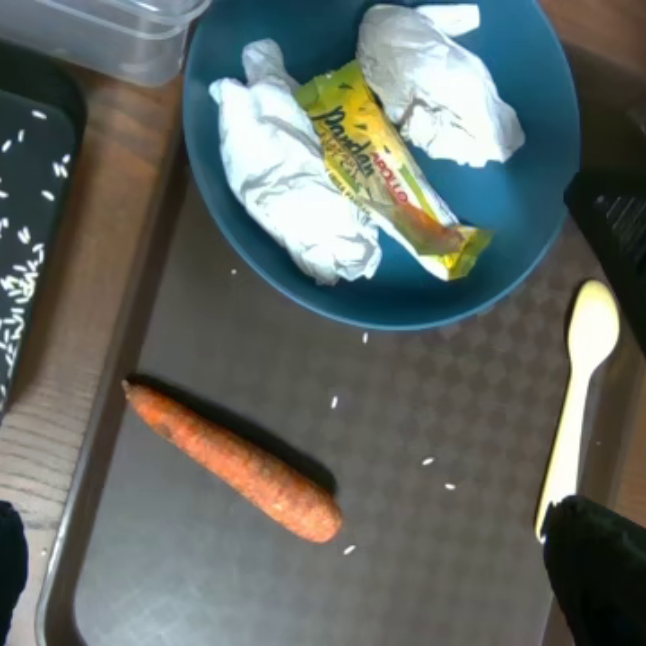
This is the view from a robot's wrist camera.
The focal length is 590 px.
Say whether the arm needs to shift left or right to align with the yellow spoon. -> Right
What lateral offset do the fingertips have to make up to be aligned with the carrot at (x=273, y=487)? -> 0.003 metres to the left
How far in the gripper's pointing direction does the yellow spoon lie beyond the fingertips? -> About 0.240 metres
What's the along-axis gap between the gripper tips and the carrot? -> About 0.153 metres
